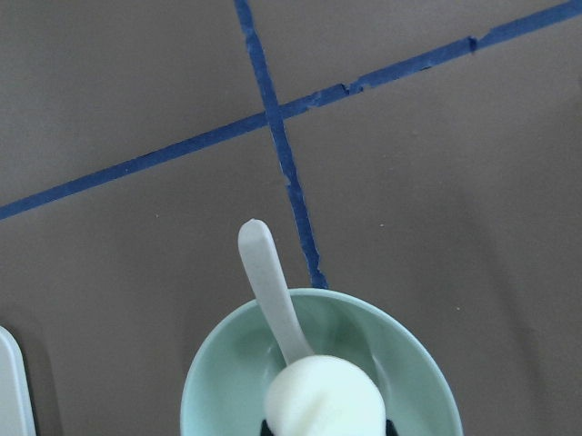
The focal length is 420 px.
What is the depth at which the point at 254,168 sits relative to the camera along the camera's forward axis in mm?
276

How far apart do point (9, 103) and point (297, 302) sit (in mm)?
286

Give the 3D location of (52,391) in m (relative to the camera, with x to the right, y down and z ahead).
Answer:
(-0.174, 0.127, 0.304)

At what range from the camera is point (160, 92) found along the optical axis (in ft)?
0.976

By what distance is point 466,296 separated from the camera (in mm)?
240

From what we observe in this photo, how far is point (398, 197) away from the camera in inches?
9.94

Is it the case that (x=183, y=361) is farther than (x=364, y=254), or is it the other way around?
(x=183, y=361)

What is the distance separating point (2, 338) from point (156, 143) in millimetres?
187

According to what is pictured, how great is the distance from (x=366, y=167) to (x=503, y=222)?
3.29 inches

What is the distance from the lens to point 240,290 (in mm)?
273

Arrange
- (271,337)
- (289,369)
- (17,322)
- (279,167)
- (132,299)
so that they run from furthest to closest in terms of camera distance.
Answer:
(17,322), (132,299), (279,167), (271,337), (289,369)

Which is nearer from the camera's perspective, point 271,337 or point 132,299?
point 271,337

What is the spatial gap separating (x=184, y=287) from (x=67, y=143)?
144 mm

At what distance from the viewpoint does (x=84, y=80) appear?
315mm

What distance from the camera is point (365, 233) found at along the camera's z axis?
0.256 m

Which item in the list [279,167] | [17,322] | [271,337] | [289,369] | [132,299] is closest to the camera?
[289,369]

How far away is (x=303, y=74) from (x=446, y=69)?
0.087 meters

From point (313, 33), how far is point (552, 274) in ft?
0.666

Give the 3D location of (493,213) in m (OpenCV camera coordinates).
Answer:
(0.114, -0.002, 0.239)

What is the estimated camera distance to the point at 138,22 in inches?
12.06

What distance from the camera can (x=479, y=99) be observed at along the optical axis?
0.802 ft

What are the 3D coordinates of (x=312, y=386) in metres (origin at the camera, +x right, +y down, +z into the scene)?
(0.009, 0.073, 0.180)

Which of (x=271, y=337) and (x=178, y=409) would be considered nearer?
(x=271, y=337)
